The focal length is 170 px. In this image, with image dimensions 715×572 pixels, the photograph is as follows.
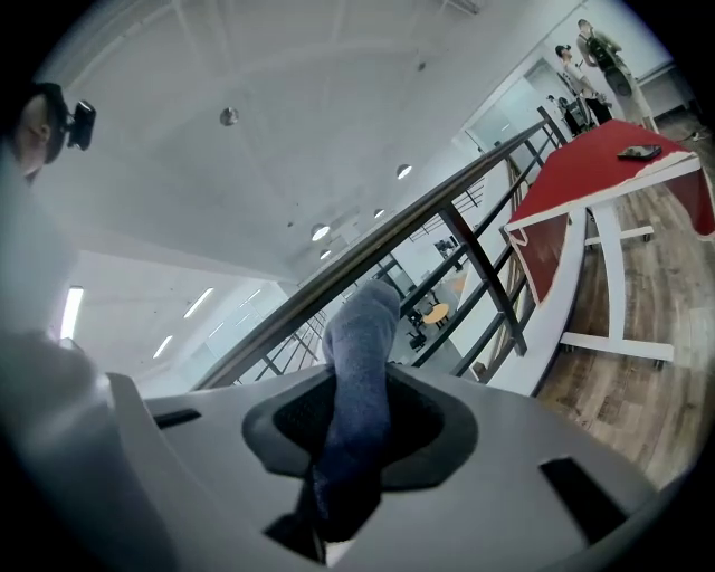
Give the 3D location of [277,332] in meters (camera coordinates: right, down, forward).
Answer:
(-0.243, 0.153, 0.467)

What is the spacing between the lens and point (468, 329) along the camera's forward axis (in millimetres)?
2245

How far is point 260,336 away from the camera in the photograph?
45.3 cm

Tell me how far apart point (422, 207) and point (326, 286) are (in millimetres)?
436

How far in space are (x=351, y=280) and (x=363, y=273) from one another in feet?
0.15

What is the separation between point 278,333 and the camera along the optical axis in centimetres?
46.9

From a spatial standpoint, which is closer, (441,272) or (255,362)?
(255,362)

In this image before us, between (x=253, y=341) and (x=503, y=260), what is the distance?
1048 mm

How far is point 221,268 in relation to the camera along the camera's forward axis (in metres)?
2.12

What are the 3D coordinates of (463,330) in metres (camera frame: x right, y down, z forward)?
(1.580, 0.738, 2.264)

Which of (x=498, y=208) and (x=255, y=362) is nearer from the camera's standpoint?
(x=255, y=362)

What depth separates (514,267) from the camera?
2484mm

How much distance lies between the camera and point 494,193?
104.46 inches

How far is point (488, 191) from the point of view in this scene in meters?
2.68

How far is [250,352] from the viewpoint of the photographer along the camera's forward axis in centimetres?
44.5

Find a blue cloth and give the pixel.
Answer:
(360, 359)

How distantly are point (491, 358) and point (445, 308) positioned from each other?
10.552ft
